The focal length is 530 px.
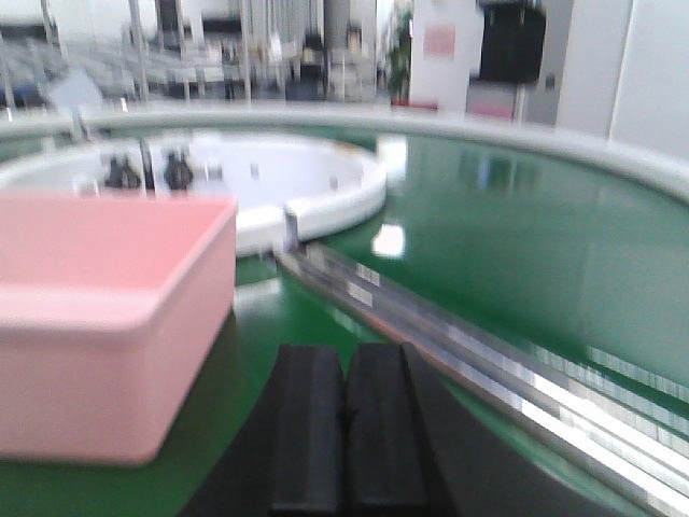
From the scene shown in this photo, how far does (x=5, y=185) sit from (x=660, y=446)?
874 millimetres

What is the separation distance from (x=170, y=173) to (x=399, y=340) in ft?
2.534

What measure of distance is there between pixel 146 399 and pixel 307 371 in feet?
0.773

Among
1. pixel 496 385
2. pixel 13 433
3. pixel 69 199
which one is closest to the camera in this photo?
pixel 13 433

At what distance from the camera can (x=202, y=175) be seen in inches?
44.16

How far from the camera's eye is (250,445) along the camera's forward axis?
0.281ft

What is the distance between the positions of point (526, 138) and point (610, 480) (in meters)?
1.189

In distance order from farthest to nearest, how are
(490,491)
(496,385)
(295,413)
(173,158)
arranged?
(173,158) → (496,385) → (295,413) → (490,491)

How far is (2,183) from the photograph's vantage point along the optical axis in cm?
79.9

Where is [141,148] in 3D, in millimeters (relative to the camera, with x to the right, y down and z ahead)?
(-400, -183, 1052)

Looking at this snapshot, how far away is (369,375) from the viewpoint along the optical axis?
0.101 m

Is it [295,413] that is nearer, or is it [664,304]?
[295,413]

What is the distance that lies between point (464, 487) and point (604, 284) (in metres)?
0.572

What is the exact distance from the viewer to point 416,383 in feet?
0.326

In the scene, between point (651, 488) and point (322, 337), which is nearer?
point (651, 488)

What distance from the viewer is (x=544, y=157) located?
131.9 cm

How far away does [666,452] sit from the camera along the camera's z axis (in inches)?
13.52

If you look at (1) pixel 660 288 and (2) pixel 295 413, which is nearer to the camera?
(2) pixel 295 413

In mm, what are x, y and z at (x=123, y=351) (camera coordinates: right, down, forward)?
(-119, 59, 287)

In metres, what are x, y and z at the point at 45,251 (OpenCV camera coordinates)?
(-0.294, 0.010, 0.527)

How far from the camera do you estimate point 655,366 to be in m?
0.429

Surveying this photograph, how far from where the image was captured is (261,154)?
44.98 inches

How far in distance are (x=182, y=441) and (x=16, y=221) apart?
12.41 inches
